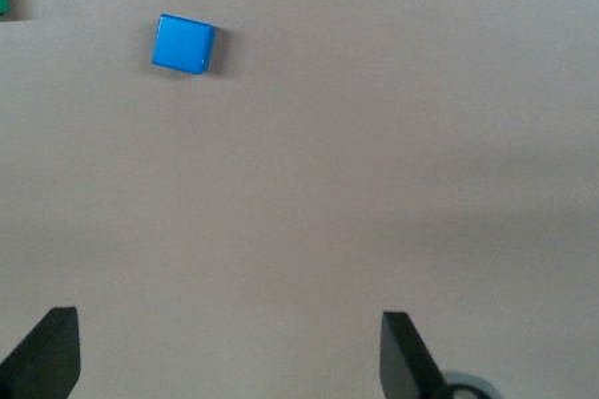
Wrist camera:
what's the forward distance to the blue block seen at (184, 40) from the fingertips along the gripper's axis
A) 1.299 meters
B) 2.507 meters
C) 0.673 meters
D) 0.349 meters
D) 0.349 meters
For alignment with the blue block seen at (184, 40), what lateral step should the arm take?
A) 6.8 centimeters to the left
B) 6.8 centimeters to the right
A) 6.8 centimeters to the left
